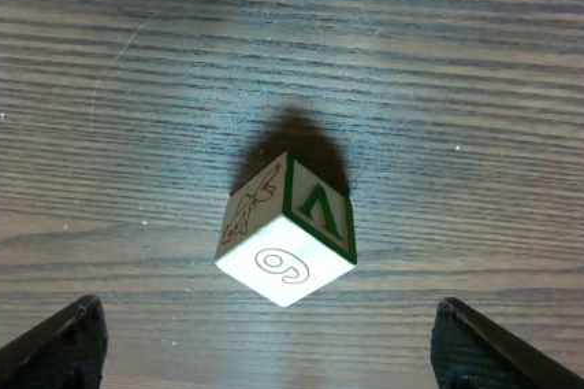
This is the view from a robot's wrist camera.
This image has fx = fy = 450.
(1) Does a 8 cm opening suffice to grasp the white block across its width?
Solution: Yes
